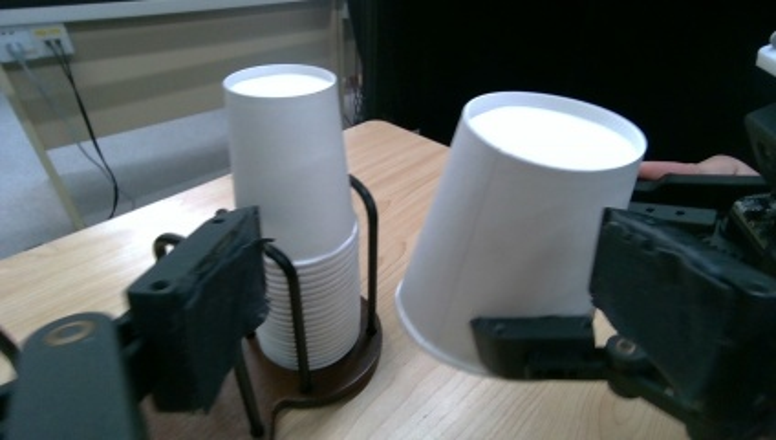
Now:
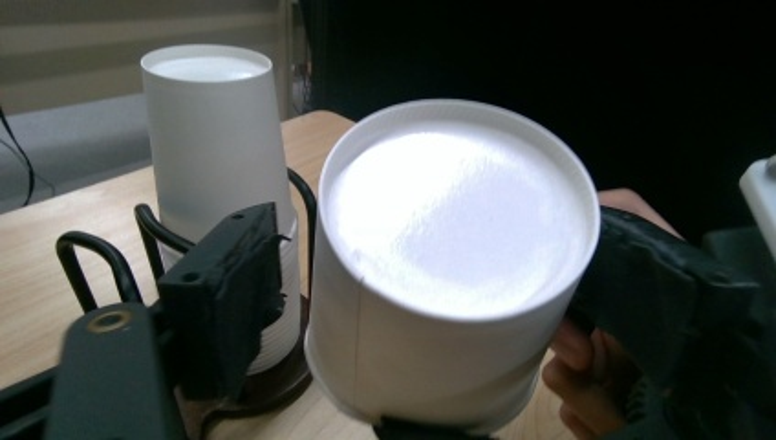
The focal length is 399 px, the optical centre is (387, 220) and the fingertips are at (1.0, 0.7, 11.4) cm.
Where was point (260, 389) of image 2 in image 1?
[325, 382]
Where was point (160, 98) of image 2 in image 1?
[240, 113]
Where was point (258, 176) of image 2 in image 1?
[324, 183]
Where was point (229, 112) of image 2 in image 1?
[299, 123]
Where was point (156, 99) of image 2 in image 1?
[236, 115]
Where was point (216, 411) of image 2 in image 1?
[285, 401]
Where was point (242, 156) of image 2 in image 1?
[310, 164]
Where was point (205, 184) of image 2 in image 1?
[278, 189]
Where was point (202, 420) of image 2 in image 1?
[273, 409]
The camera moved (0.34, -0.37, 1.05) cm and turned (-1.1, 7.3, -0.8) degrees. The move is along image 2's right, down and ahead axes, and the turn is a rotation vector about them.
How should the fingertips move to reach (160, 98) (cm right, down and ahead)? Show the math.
In image 1: (240, 113)
Lens distortion: small, but the point shifts too little to triangulate reliably
Depth ≈ 16.2 cm
Right of the camera = (x - centre x) * depth / focal length = (160 - 387) * 16.2 / 399 = -9.2 cm
Down from the camera = (y - centre y) * depth / focal length = (98 - 220) * 16.2 / 399 = -5.0 cm
From the fingertips = (right, down, depth) - fingertips = (-9.2, -5.0, 16.2) - (1.0, 0.7, 11.4) = (-10.2, -5.7, 4.8) cm
Between the fingers? no
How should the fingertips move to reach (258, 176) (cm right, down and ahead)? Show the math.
In image 1: (324, 183)
Lens distortion: small
With the camera's turn undone = (324, 183) rotated by (1.1, -7.3, 0.8) degrees = (271, 173)
Disparity in x = 271 - 258 = 13 px
Pixels from centre = 271 - 387 = -116 px
Depth = (focal length * move right - pixels from centre * move ahead) / disparity = (399 * 0.34 - (-116) * 1.05) / 13 = (135.66 - (-121.8)) / 13 = 257.46 / 13 = 19.8 cm
Right of the camera = (x - centre x) * depth / focal length = (258 - 387) * 19.8 / 399 = -6.4 cm
Down from the camera = (y - centre y) * depth / focal length = (176 - 220) * 19.8 / 399 = -2.2 cm
From the fingertips = (right, down, depth) - fingertips = (-6.4, -2.2, 19.8) - (1.0, 0.7, 11.4) = (-7.4, -2.9, 8.4) cm
Between the fingers? no
